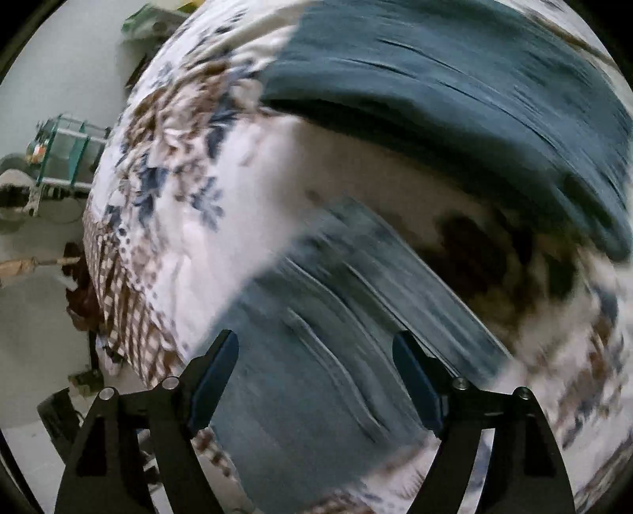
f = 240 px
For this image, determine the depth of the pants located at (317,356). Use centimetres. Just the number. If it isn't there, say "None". 21.4
